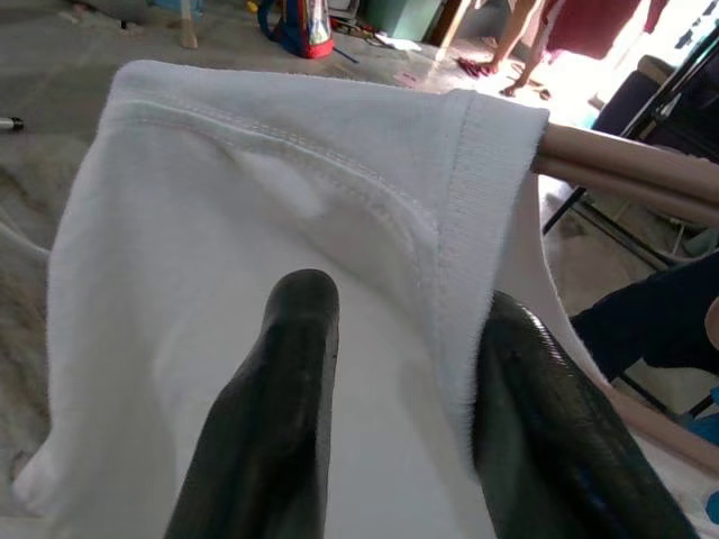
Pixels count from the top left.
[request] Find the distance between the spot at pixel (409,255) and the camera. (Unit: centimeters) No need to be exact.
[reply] It's about 9 cm away.
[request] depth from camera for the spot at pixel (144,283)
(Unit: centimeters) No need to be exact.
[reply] The camera is 16 cm from the spot at pixel (144,283).
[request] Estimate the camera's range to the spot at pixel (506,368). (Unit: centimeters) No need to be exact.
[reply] Its depth is about 6 cm.
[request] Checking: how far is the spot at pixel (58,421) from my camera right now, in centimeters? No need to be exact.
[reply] Looks like 18 cm.
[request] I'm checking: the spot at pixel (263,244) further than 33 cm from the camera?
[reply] no
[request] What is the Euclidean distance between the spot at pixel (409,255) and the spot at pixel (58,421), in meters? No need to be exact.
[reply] Just about 0.17 m.
